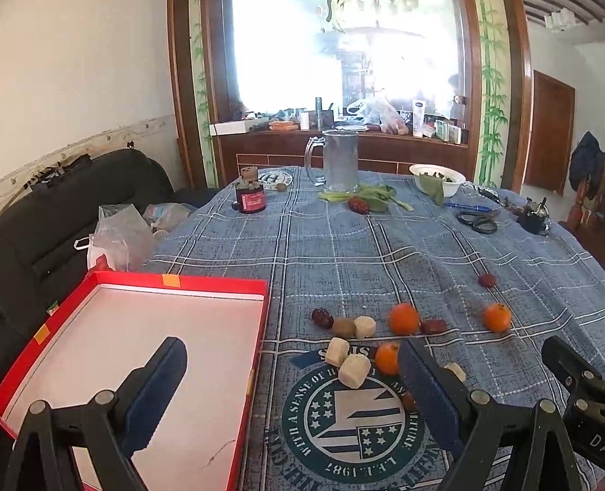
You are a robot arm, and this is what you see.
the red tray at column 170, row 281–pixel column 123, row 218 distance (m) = 0.578
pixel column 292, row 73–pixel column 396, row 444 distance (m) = 1.458
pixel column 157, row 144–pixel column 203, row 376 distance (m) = 1.624
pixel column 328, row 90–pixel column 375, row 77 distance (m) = 0.239
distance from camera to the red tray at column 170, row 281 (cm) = 30.7
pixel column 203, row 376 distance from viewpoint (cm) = 21.2
